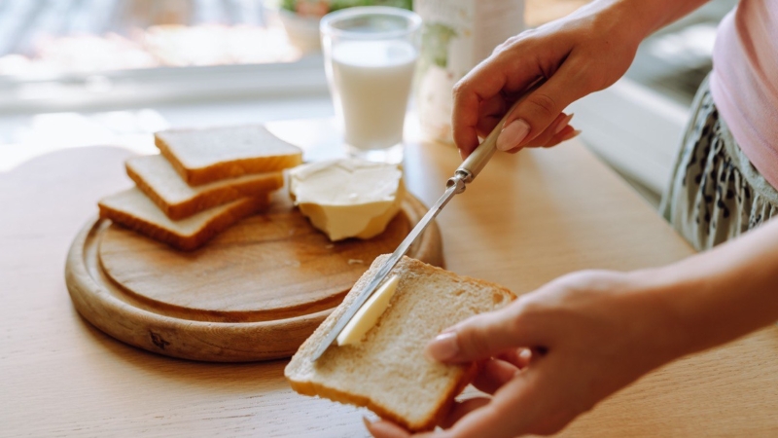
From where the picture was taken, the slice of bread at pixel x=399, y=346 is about 60.5 cm away.
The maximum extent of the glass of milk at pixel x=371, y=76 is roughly 13.1 cm.
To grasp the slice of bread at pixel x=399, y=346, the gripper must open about 8.9 cm.
